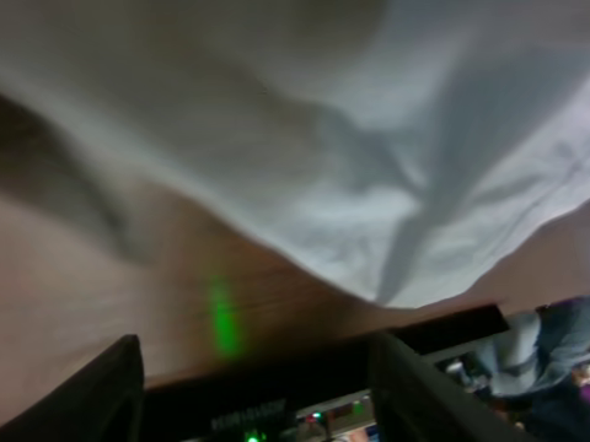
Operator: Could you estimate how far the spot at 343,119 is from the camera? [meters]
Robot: roughly 0.077 meters
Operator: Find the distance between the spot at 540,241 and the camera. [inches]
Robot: roughly 8.0 inches
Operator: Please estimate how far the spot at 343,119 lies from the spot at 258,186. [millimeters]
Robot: roughly 23 millimeters
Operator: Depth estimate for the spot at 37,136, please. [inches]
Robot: roughly 2.3 inches
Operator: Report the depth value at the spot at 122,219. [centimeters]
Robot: roughly 8.2 centimeters
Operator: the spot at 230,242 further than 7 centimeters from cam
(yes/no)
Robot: yes
